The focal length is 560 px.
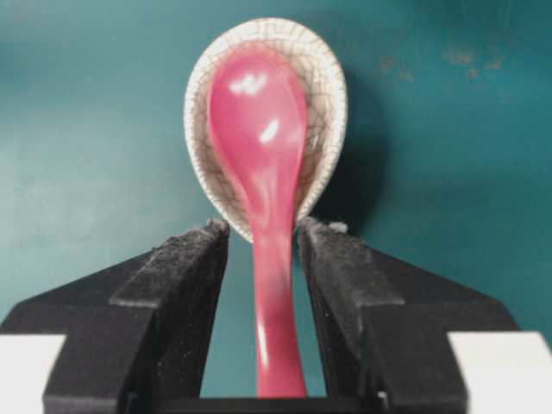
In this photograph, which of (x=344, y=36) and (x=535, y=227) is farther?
(x=344, y=36)

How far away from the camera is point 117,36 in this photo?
10.41 inches

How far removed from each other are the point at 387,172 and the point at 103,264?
0.124m

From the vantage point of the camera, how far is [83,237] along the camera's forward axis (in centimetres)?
24.3

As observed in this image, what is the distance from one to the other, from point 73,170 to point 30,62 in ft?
0.206

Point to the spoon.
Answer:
[263,155]

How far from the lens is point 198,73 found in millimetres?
218

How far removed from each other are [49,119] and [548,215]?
0.218m

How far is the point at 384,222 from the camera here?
0.221m

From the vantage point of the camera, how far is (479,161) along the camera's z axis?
0.219m

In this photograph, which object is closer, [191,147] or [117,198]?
[191,147]

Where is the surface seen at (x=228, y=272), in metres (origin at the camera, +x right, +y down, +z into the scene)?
(-0.018, 0.023, 0.227)

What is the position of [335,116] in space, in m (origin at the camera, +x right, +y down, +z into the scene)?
(0.023, -0.037, 0.207)

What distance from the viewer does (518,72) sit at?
225 mm

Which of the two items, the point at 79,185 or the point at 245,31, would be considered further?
the point at 79,185

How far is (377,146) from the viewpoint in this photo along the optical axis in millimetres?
228

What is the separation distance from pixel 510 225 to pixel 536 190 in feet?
0.057

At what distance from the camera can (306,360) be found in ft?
0.706
